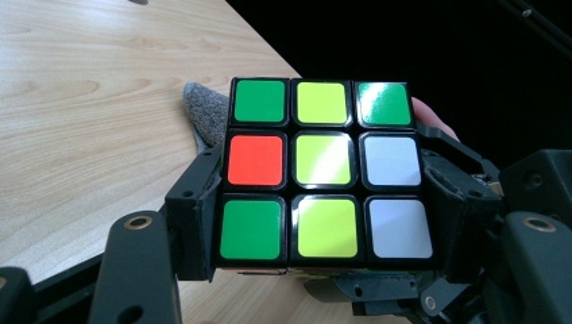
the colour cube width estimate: 60 millimetres.
